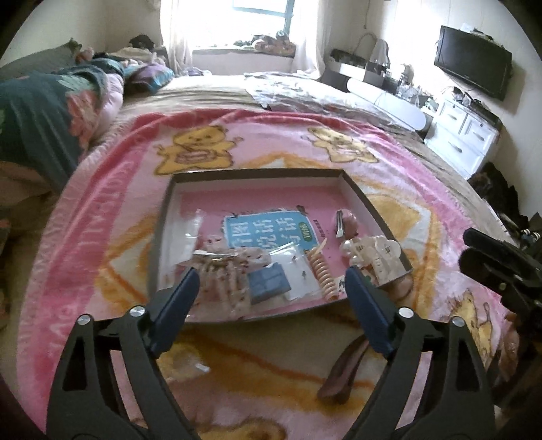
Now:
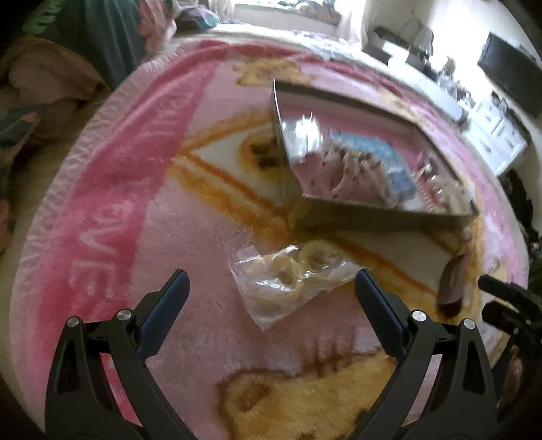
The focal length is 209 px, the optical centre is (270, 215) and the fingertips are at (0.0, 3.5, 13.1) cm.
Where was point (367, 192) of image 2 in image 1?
[217, 304]
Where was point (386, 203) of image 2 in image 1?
[232, 316]
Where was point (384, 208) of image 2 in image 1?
[228, 321]
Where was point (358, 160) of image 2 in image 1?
[212, 271]
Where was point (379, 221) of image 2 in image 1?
[238, 325]
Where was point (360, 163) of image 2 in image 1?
[214, 274]
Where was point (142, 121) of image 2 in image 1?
[80, 228]
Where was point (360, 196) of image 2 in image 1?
[210, 309]
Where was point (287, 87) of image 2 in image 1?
[188, 177]
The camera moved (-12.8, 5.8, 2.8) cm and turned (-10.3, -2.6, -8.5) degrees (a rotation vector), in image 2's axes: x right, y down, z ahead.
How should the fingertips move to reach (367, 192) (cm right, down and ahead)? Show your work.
In image 1: (217, 304)
Lens distortion: too large to triangulate
Estimated depth ≈ 15.7 cm
Right of the camera ≈ 7.9 cm
Down from the camera ≈ -1.9 cm
Offset = (right, down, depth) − fingertips = (7.9, -1.9, 15.7) − (0.0, 3.5, 13.1) = (7.9, -5.4, 2.6) cm
Would the fingertips close on that exact spot? no
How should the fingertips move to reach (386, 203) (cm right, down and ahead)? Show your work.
In image 1: (232, 316)
Lens distortion: too large to triangulate
Estimated depth ≈ 15.2 cm
Right of the camera ≈ 9.5 cm
Down from the camera ≈ -1.0 cm
Offset = (right, down, depth) − fingertips = (9.5, -1.0, 15.2) − (0.0, 3.5, 13.1) = (9.5, -4.5, 2.1) cm
Would the fingertips close on that exact spot? no
